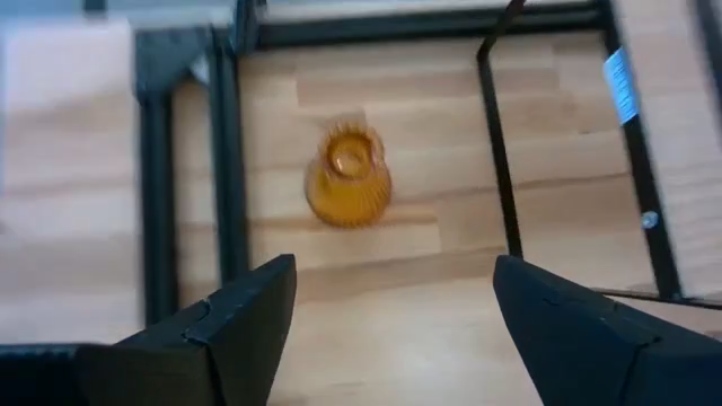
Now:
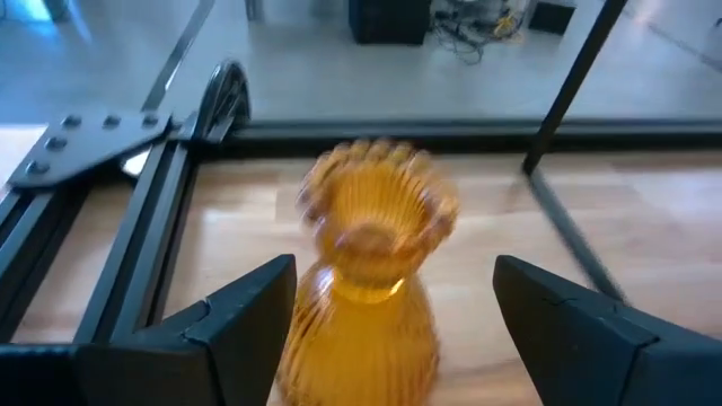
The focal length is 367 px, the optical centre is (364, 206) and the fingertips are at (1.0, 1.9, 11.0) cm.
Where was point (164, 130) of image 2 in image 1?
[212, 41]
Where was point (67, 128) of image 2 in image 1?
[147, 46]
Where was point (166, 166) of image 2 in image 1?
[221, 70]
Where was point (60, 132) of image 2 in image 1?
[144, 51]
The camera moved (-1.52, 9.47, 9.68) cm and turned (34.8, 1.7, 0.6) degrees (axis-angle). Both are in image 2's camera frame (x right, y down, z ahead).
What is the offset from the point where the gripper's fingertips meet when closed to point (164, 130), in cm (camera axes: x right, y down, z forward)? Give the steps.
Match in image 1: (212, 41)
Lens distortion: small
Without the rotation = (212, 41) rotated by (-34.8, -1.7, -0.6) degrees = (210, 276)
Shift in y = 276 - 130 = 146 px
Pixels from centre = 276 - 206 = 70 px
Depth = (focal length * move down - pixels from centre * move ahead) / shift = (367 * 9.47 - 70 * 9.68) / 146 = (3475.49 - 677.6) / 146 = 2797.89 / 146 = 19.2 cm
Right of the camera = (x - centre x) * depth / focal length = (164 - 364) * 19.2 / 367 = -10.5 cm
Down from the camera = (y - centre y) * depth / focal length = (130 - 206) * 19.2 / 367 = -4.0 cm
From the fingertips = (right, down, depth) - fingertips = (-10.5, -4.0, 19.2) - (1.0, 1.9, 11.0) = (-11.5, -5.9, 8.2) cm
Between the fingers? no
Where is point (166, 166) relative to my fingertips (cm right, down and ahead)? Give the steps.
Match in image 1: (221, 70)
Lens distortion: small
Without the rotation = (221, 70) rotated by (-34.8, -1.7, -0.6) degrees = (212, 302)
Shift in y = 302 - 166 = 136 px
Pixels from centre = 302 - 206 = 96 px
Depth = (focal length * move down - pixels from centre * move ahead) / shift = (367 * 9.47 - 96 * 9.68) / 136 = (3475.49 - 929.28) / 136 = 2546.21 / 136 = 18.7 cm
Right of the camera = (x - centre x) * depth / focal length = (166 - 364) * 18.7 / 367 = -10.1 cm
Down from the camera = (y - centre y) * depth / focal length = (166 - 206) * 18.7 / 367 = -2.0 cm
From the fingertips = (right, down, depth) - fingertips = (-10.1, -2.0, 18.7) - (1.0, 1.9, 11.0) = (-11.1, -3.9, 7.7) cm
Between the fingers? no
